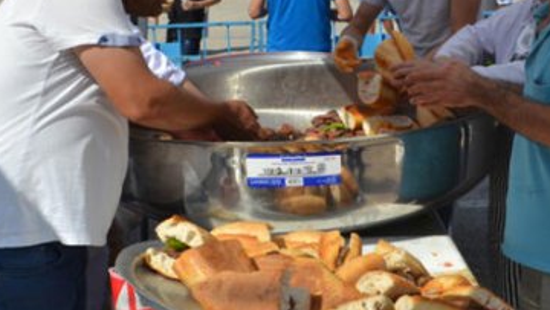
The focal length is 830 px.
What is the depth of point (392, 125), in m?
2.070
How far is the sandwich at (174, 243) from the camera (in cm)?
167.8
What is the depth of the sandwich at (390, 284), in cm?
141.6
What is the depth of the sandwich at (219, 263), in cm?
155.1
